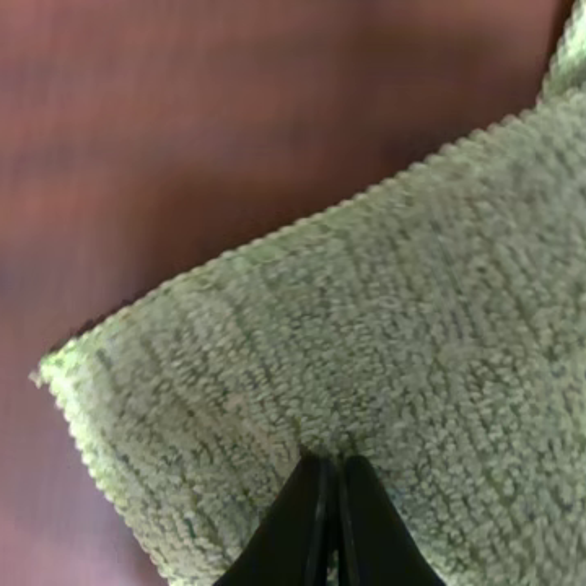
From the tips of the fingers, how far forward along the approach axis is the green cloth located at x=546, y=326 (cm)?

In the gripper's forward direction, the gap from the tips to the green cloth measures 0.6 cm.

Is the green cloth higher or lower than the gripper's aim point in the wrist camera, and by what distance (cm)?

In the wrist view, the vertical jog that puts the tool tip in line with the green cloth is 2.8 cm up.

Sideways adjustment for the green cloth (cm)?

I need to move sideways to line up with the green cloth, and the move is 3.7 cm to the right.

